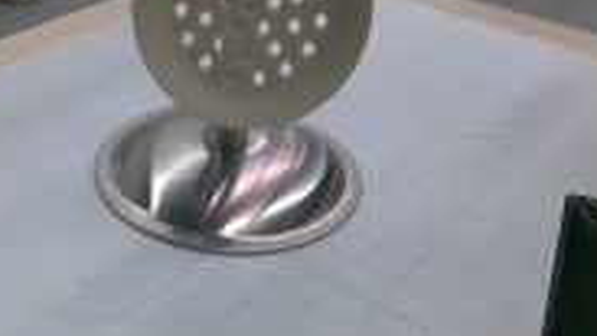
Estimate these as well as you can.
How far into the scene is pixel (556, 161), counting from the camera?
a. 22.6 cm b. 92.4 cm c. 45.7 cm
c. 45.7 cm
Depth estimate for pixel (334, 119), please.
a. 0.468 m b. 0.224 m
a. 0.468 m
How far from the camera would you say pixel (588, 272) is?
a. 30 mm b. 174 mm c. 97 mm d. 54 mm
c. 97 mm
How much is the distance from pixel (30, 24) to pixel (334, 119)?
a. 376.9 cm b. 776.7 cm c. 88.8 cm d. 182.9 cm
d. 182.9 cm
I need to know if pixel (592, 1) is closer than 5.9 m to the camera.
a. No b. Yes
b. Yes
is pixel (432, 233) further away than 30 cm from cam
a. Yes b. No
a. Yes
